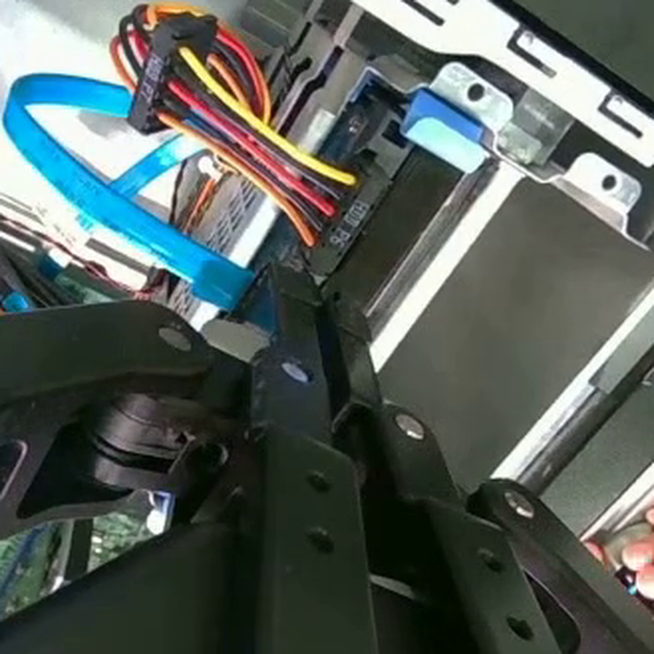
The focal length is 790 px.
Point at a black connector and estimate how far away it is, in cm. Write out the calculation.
Pixel: (181, 32)
Edges: (143, 131), (192, 16)
Size in the image = √((192 - 143)² + (131 - 16)²) = 125 px
Real size ≈ 2.5 cm
Distance from the camera = focal length · real size / size in the image = 790 · 2.5 / 125 = 15.8 cm
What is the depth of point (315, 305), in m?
0.147
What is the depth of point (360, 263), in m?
0.175
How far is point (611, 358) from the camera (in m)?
0.175
